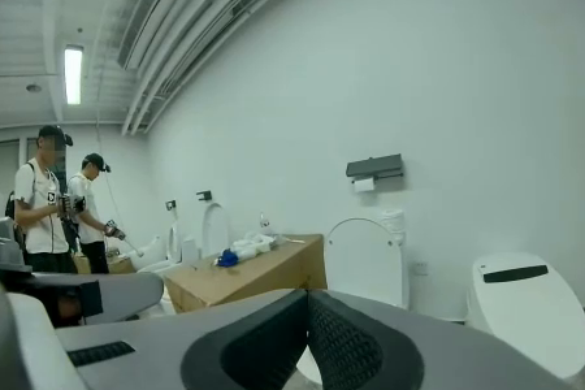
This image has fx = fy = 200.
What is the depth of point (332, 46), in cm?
103.5
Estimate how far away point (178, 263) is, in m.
1.94
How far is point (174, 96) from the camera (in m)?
2.27
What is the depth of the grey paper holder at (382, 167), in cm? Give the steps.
True size ≈ 28.9 cm
Edge pixels: (346, 172), (402, 164)
Size in pixels = √((402 - 346)² + (172 - 164)²) = 57 px
Distance = focal length × true size / size in pixels = 200 × 28.9 / 57 = 101.4 cm
